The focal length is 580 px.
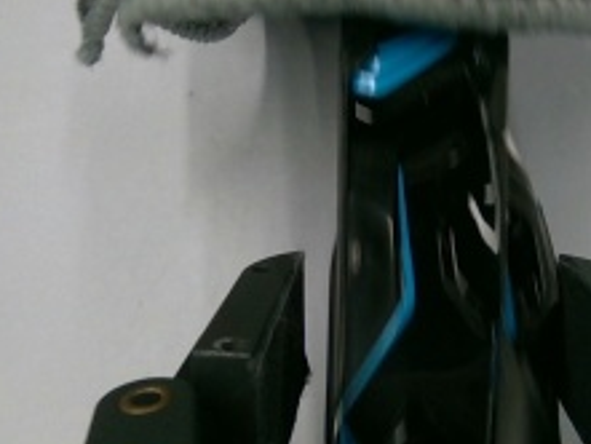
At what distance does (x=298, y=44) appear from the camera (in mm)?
165

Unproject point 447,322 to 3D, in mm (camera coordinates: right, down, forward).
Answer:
(19, 13, 71)

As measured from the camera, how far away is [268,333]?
0.240ft

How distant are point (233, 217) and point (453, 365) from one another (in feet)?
0.289

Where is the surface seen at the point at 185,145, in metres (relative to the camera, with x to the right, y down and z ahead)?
(-0.028, -0.020, 0.158)

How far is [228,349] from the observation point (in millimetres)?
70

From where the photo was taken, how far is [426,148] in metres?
0.079

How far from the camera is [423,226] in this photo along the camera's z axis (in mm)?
76

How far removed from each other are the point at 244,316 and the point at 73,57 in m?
0.125

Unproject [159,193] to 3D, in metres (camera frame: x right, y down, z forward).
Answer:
(-0.034, -0.007, 0.154)

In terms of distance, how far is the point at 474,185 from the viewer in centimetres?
7.6

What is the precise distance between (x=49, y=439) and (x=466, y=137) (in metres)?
0.113

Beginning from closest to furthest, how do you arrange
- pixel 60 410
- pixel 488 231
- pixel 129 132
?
pixel 488 231 < pixel 60 410 < pixel 129 132

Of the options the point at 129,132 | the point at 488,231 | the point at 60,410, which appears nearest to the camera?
the point at 488,231

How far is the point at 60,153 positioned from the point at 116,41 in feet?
0.120

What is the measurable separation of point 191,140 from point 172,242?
28 millimetres

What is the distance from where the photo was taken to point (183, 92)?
0.164 meters

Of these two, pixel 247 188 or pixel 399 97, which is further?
pixel 247 188

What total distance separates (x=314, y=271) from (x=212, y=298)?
0.082 feet

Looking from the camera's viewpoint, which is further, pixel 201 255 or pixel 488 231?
pixel 201 255

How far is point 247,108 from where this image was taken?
160 mm

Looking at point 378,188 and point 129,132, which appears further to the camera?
point 129,132

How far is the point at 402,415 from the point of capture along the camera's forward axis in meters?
0.070
